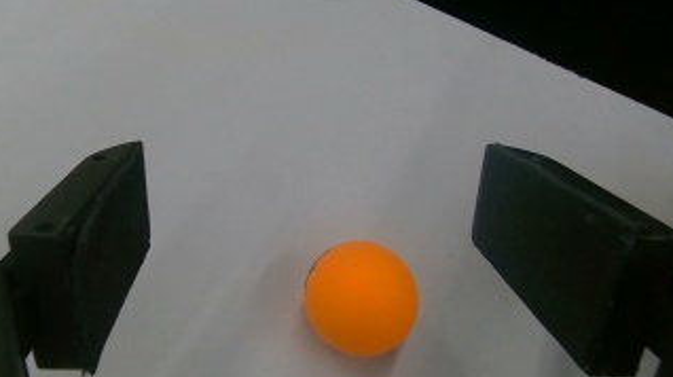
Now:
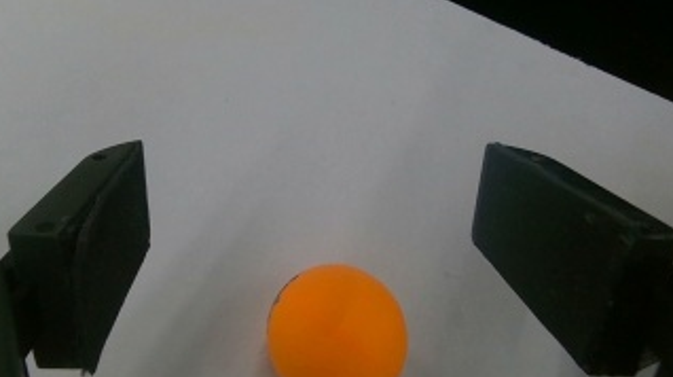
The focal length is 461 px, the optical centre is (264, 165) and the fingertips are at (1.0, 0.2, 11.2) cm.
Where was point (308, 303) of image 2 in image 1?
[339, 269]
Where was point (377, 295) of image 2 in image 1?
[394, 264]
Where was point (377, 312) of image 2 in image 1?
[394, 277]
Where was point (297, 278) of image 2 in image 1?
[328, 251]
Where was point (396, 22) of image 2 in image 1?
[408, 38]
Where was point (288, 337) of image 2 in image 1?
[323, 295]
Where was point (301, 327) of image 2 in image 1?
[333, 287]
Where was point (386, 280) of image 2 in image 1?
[402, 255]
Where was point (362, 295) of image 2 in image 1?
[382, 263]
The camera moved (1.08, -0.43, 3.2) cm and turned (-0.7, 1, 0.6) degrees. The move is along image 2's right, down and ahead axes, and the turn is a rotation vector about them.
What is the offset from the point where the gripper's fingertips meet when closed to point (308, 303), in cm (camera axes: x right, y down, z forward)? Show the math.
Match in image 1: (339, 269)
Lens distortion: small
With the camera's turn undone = (339, 269) rotated by (0.7, -1, -0.6) degrees = (332, 262)
Disparity in y = 262 - 303 = -41 px
Pixels from centre = 262 - 165 = 97 px
Depth = (focal length * move down - pixels from centre * move ahead) / disparity = (461 * (-0.43) - 97 * 3.2) / (-41) = (-198.23 - 310.4) / (-41) = -508.63 / (-41) = 12.4 cm
Right of the camera = (x - centre x) * depth / focal length = (308 - 264) * 12.4 / 461 = 1.2 cm
Down from the camera = (y - centre y) * depth / focal length = (303 - 165) * 12.4 / 461 = 3.7 cm
From the fingertips = (right, down, depth) - fingertips = (1.2, 3.7, 12.4) - (1.0, 0.2, 11.2) = (0.2, 3.5, 1.2) cm
If I closed now, would that point be between the fingertips? no
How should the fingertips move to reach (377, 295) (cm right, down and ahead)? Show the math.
Match in image 1: (394, 264)
Lens distortion: small
With the camera's turn undone = (394, 264) rotated by (0.7, -1, -0.6) degrees = (386, 256)
Disparity in y = 256 - 295 = -39 px
Pixels from centre = 256 - 165 = 91 px
Depth = (focal length * move down - pixels from centre * move ahead) / disparity = (461 * (-0.43) - 91 * 3.2) / (-39) = (-198.23 - 291.2) / (-39) = -489.43 / (-39) = 12.5 cm
Right of the camera = (x - centre x) * depth / focal length = (377 - 264) * 12.5 / 461 = 3.1 cm
Down from the camera = (y - centre y) * depth / focal length = (295 - 165) * 12.5 / 461 = 3.5 cm
From the fingertips = (right, down, depth) - fingertips = (3.1, 3.5, 12.5) - (1.0, 0.2, 11.2) = (2.1, 3.3, 1.3) cm
If I closed now, would that point be between the fingertips? no
